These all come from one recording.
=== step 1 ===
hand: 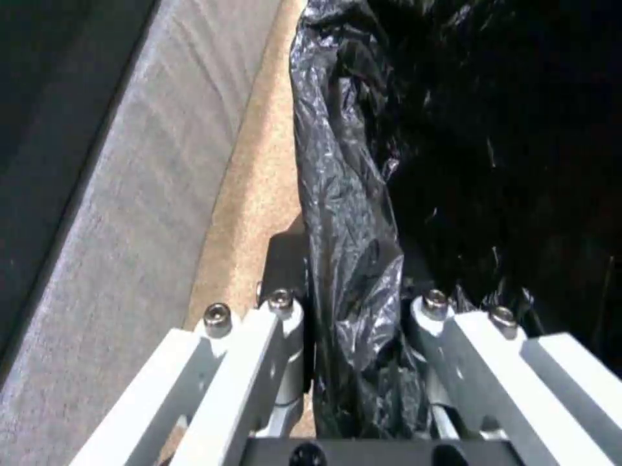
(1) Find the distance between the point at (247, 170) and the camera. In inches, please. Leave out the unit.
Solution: 18.5
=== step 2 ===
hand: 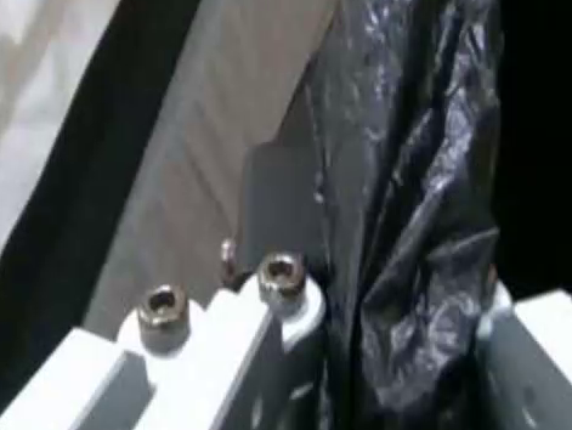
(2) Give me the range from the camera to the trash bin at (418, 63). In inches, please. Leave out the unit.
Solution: 4.1
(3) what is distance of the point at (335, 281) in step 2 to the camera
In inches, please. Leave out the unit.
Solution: 4.1
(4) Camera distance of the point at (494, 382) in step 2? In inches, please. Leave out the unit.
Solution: 3.7
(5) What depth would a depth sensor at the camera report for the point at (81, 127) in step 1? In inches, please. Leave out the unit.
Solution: 9.9
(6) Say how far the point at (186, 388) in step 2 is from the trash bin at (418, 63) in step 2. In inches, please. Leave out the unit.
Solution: 2.3
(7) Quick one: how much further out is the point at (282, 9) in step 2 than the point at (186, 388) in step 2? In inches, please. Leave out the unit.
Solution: 21.9
